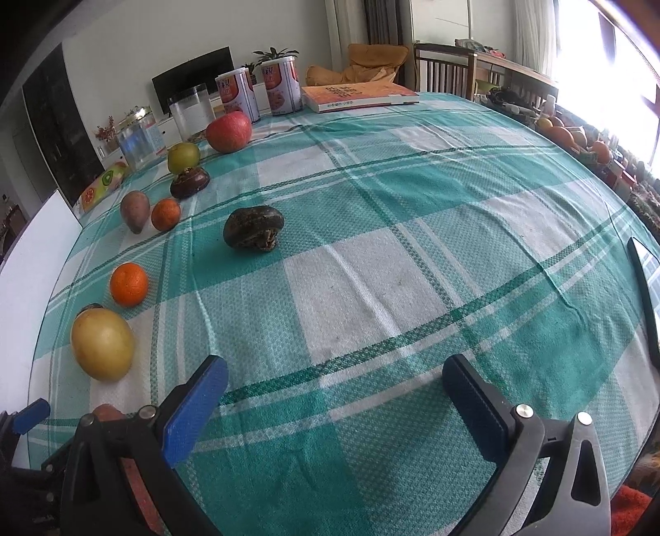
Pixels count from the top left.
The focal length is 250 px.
Operator: How much jaw opening does the dark wrinkled fruit @ (253, 226) require? Roughly is fine. Write numbers in words.
Robot: One inch.
Operator: distance camera the dark wrinkled fruit @ (253, 226)
Roughly is fine. Write numbers in words.
Robot: Six inches.
Operator: For the small orange @ (129, 281) and the book, whose distance to the camera is larger?
Robot: The book.
